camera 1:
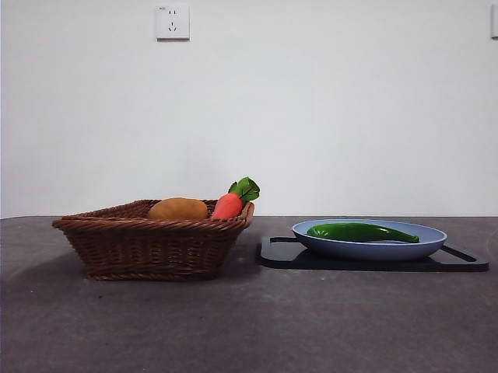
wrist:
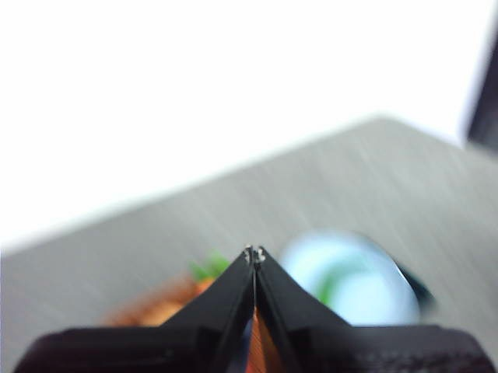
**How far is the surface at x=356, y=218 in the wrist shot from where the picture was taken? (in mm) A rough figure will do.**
723 millimeters, roughly.

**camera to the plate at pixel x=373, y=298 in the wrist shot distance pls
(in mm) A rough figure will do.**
566 millimeters or so.

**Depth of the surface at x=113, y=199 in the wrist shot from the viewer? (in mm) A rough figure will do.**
752 millimeters.

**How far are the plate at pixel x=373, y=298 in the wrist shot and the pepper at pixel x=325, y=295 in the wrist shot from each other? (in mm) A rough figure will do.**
It's about 76 millimeters.

